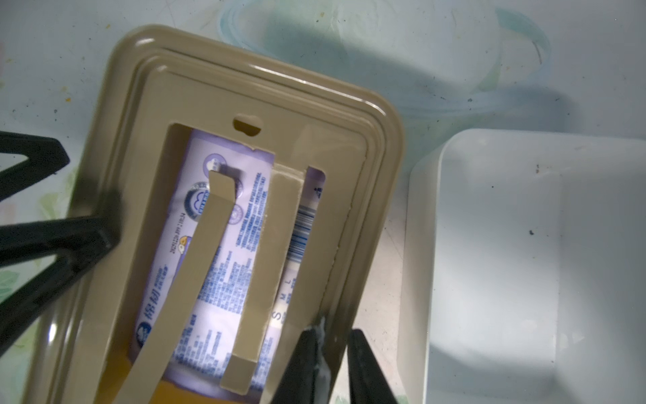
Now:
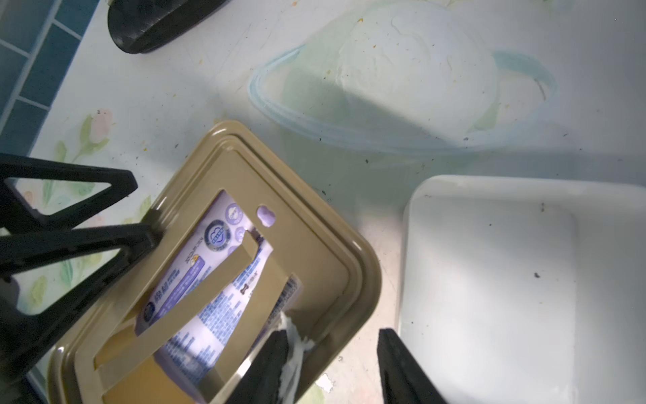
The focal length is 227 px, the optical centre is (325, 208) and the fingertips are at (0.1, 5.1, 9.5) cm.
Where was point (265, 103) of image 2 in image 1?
[243, 45]
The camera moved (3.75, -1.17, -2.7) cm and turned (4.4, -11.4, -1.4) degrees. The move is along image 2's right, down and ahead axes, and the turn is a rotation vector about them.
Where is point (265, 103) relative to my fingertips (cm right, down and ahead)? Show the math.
Same point in image 1: (243, 45)
Lens distortion: small
Without the rotation = (243, 45) rotated by (-4.4, 11.4, 1.4) degrees = (297, 76)
Disparity in x = 297 - 265 = 32 px
Pixels from centre = 297 - 325 = -28 px
Depth = (focal length * move right - pixels from centre * move ahead) / disparity = (227 * 3.75 - (-28) * (-2.7)) / 32 = (851.25 - 75.6) / 32 = 775.65 / 32 = 24.2 cm
Right of the camera ~ -6.4 cm
Down from the camera ~ -10.5 cm
Offset = (right, down, depth) - fingertips = (-6.4, -10.5, 24.2) - (0.1, 5.1, 9.5) = (-6.5, -15.6, 14.7) cm
If I closed now, would that point be between the fingertips? no
